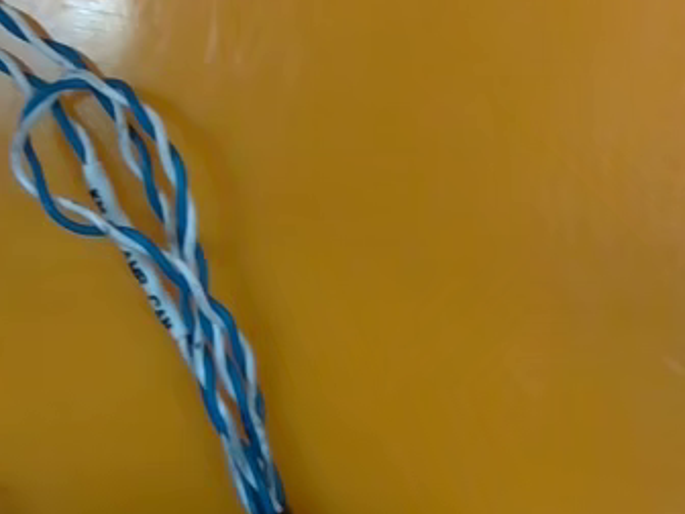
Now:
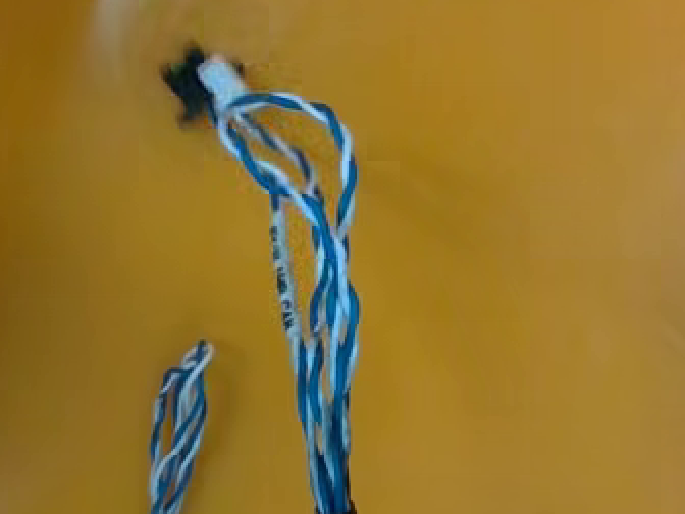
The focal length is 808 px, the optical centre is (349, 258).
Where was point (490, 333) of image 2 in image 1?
[371, 402]
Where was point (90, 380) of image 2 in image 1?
out of view
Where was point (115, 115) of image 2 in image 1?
out of view
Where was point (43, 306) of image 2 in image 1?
out of view
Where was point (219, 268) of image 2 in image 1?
out of view
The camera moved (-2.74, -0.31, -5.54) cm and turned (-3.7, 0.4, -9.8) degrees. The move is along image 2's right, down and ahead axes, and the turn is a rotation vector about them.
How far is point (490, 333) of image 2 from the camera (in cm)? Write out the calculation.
Same point in image 1: (371, 402)
Lens distortion: small
Without the rotation = (371, 402) rotated by (3.7, -0.4, 9.8) degrees = (345, 350)
Parallax in x = 345 − 490 = -145 px
Pixels from centre = 345 − 349 = -4 px
Depth = (focal length × move right − pixels from centre × move ahead) ÷ parallax = (808 × (-2.74) − (-4) × (-5.54)) ÷ (-145) = (-2213.92 − 22.16) ÷ (-145) = -2236.08 ÷ (-145) = 15.4 cm
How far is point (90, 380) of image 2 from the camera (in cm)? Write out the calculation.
Same point in image 1: out of view, so can't triangulate
Depth by eye ≈ 16.4 cm
